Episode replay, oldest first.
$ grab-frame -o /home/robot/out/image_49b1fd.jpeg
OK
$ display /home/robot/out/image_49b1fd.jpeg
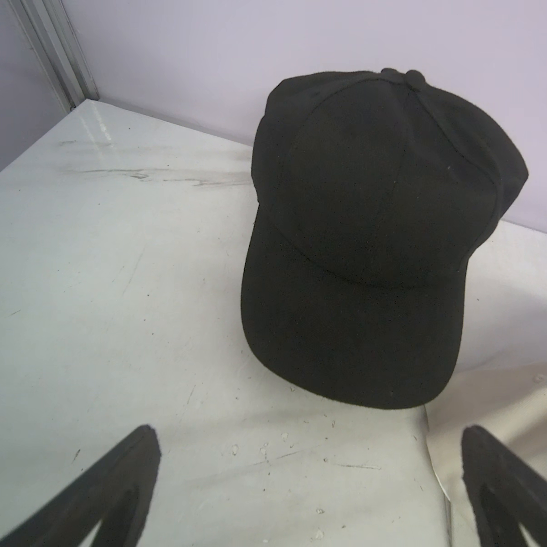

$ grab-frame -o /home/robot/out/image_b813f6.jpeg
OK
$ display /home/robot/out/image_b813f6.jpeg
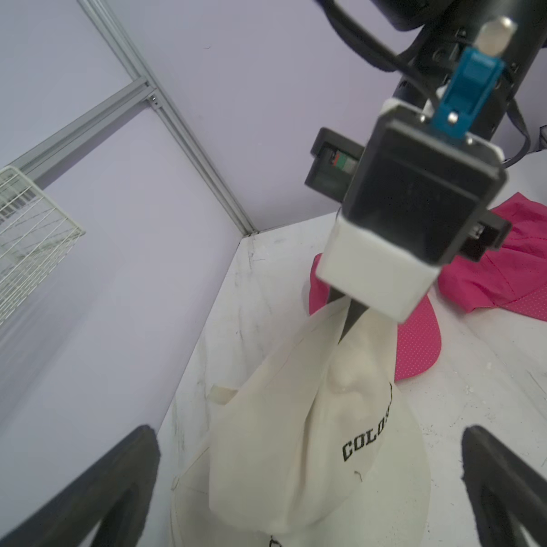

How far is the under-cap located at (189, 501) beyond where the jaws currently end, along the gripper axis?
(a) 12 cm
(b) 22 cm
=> a
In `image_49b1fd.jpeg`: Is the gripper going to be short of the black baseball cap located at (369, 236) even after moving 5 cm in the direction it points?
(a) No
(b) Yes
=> b
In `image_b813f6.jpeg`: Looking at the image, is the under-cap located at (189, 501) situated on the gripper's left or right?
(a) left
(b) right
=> a
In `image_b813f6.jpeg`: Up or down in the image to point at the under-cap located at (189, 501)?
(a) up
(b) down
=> b
